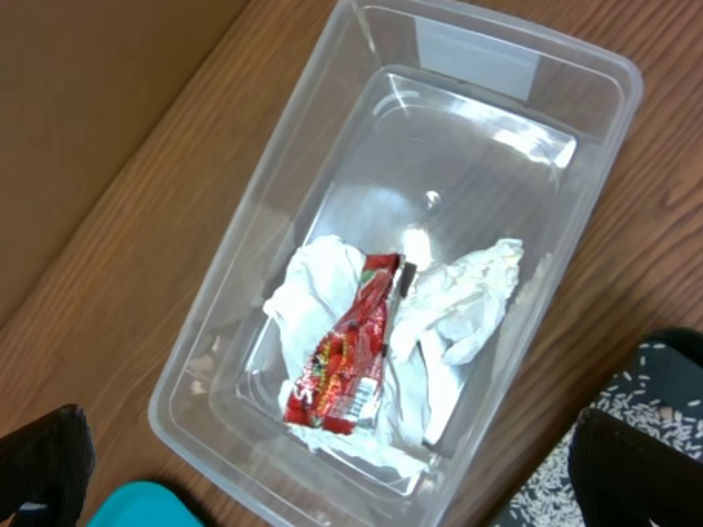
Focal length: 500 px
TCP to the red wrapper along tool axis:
8 in
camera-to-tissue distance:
14 in
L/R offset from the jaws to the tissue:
right 4 in
